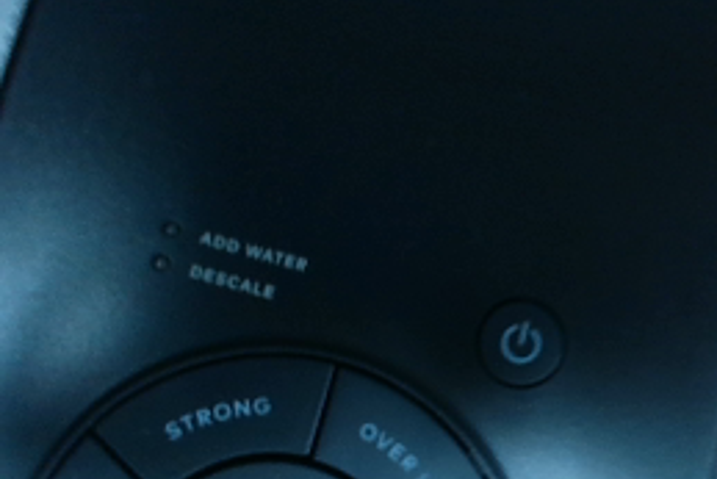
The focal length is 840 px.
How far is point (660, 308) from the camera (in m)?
0.119
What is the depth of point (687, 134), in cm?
12.2
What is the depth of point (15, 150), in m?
0.116
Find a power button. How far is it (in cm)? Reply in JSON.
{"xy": [521, 339], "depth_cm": 11.7}
